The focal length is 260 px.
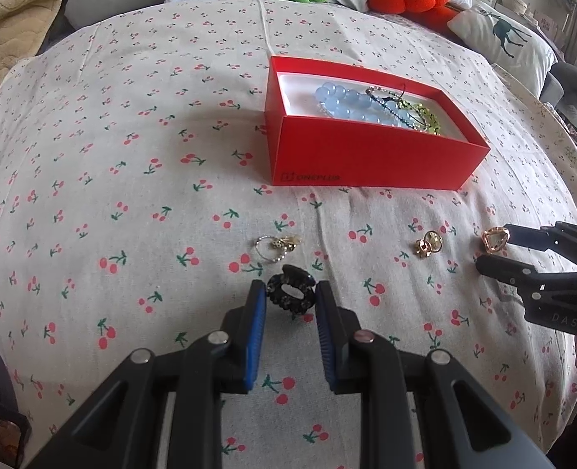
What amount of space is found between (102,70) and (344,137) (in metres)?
0.34

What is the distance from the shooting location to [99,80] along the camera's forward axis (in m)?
0.22

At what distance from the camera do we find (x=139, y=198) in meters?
0.15

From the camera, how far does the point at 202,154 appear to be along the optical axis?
17.1 centimetres

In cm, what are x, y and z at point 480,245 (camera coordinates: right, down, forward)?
(16.4, 1.1, 17.4)

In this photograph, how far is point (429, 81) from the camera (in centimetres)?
32.9

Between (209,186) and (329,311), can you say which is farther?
(209,186)

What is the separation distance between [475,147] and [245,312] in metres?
0.20

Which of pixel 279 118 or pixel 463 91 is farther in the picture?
pixel 463 91

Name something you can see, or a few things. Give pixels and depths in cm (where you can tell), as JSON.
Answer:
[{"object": "small gold ring", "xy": [427, 246]}, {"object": "red box", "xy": [366, 162], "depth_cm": 16.2}, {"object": "black beaded ring", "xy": [291, 293]}, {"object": "silver hoop trinket", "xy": [275, 245]}]

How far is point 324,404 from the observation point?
104 mm

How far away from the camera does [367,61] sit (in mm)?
303

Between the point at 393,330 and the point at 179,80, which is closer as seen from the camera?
the point at 393,330

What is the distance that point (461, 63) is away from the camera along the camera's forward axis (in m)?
0.38

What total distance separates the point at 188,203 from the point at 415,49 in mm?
508

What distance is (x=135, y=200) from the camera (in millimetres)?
146

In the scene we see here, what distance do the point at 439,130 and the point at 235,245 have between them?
0.20 m

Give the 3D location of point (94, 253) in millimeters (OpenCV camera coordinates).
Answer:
(-119, 13, 125)
